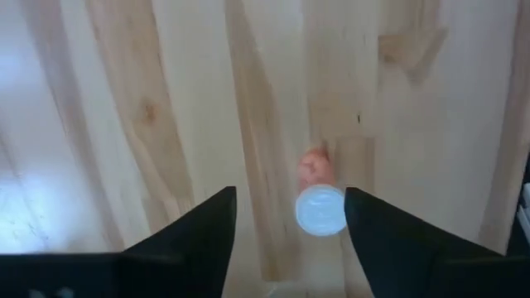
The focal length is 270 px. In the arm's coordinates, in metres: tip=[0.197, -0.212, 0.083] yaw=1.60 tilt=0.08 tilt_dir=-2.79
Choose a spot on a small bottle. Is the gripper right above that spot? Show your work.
Small bottle: at (320, 218)
Spot straight below the gripper: (285, 147)
Error right in the image ≈ 0.016 m
Error up in the image ≈ -0.023 m
Image right, in the arm's axes = (cos(yaw), sin(yaw)) = (cos(1.60), sin(1.60)) = (-0.029, 1.000)
Image up, in the arm's axes = (-sin(yaw), cos(yaw)) = (-1.000, -0.029)
Move = error right × image right + error up × image up = 0.016 × (-0.029, 1.000) + (-0.023) × (-1.000, -0.029) = (0.023, 0.017) m
Target = tip + move = (0.197, -0.212) + (0.023, 0.017) = (0.220, -0.195) m
Distance to move = √(0.023² + 0.017²) = 0.029 m
Lined up (within 0.02 m)? 0.029 ≥ 0.02, so no
